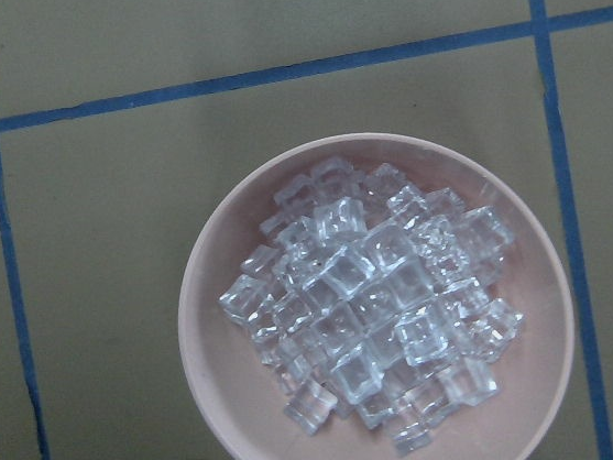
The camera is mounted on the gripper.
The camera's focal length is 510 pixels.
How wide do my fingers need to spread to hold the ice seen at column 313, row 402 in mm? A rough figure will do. 26 millimeters
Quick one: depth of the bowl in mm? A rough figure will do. 300 millimeters
